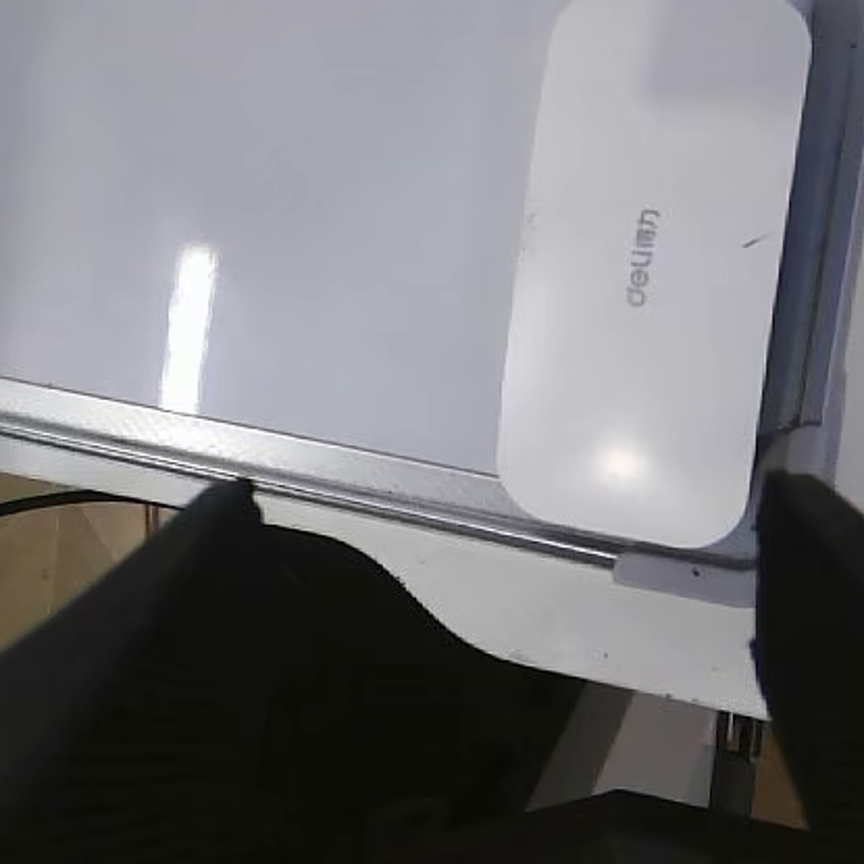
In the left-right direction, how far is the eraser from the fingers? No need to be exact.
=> 4 cm to the right.
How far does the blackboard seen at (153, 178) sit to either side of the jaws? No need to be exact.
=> 10 cm to the left.
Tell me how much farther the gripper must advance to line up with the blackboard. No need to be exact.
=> 20 cm.
